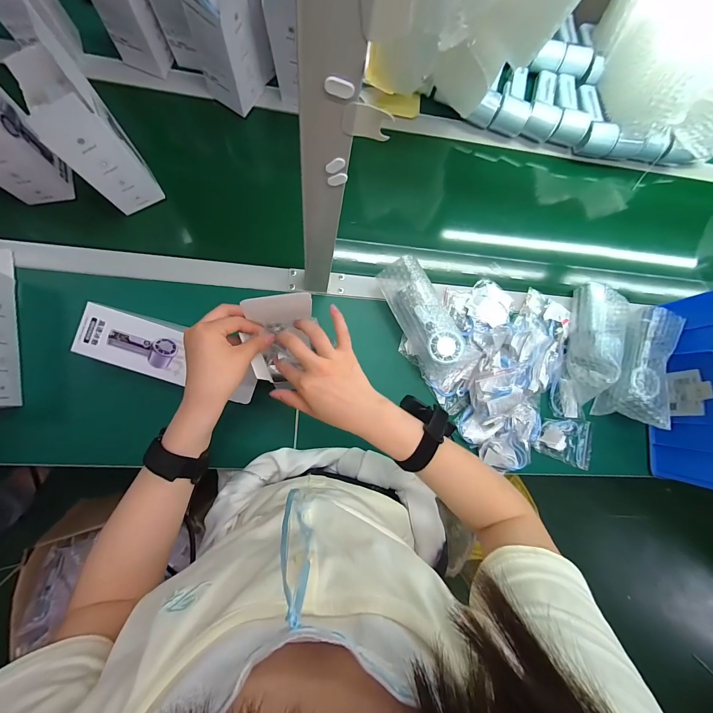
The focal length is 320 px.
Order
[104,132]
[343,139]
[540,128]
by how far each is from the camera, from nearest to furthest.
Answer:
[343,139], [104,132], [540,128]

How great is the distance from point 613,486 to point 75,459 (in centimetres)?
182.9

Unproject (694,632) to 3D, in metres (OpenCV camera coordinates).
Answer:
(1.433, 1.172, 1.359)

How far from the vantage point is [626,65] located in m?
0.59

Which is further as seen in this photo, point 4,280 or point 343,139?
point 4,280

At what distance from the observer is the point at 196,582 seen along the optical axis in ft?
0.72

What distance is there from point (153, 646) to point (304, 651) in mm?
84

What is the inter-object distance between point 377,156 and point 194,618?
0.89 metres

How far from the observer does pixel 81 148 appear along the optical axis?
0.41 m

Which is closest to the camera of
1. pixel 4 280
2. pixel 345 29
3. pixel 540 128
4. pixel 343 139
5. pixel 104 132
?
pixel 345 29

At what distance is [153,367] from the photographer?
0.45 meters

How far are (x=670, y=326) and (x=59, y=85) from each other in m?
0.96

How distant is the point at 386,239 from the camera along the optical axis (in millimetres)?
990

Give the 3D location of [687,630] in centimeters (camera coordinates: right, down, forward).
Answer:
(140.6, 116.2, 136.0)

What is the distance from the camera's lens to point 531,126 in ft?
2.05

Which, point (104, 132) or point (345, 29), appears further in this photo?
point (104, 132)

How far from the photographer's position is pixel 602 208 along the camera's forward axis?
0.82 meters

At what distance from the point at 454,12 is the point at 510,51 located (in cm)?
10.5

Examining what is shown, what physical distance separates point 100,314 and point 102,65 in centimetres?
48.1

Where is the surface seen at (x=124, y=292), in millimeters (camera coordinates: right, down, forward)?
(-413, -115, 572)

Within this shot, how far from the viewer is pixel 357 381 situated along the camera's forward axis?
34.5 cm

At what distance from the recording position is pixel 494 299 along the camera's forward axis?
590mm
